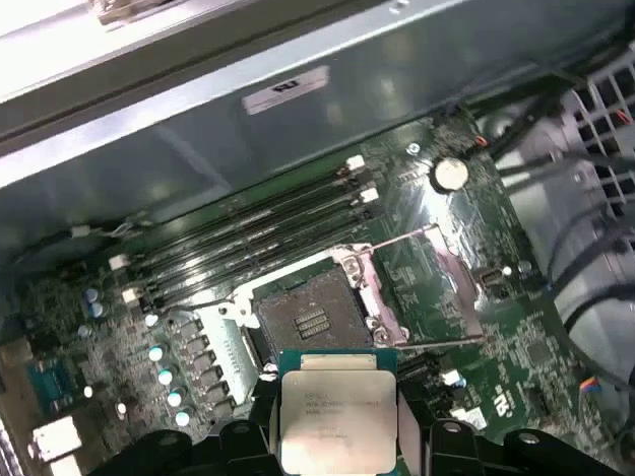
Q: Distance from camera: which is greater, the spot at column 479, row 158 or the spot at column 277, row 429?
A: The spot at column 479, row 158.
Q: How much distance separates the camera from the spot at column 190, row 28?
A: ~9.8 cm.
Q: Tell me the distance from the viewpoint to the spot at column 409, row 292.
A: ~24.8 cm.
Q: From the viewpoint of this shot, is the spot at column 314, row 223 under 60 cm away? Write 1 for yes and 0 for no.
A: 1
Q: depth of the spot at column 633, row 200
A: ~24.2 cm.
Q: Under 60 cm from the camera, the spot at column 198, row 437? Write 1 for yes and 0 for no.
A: 1
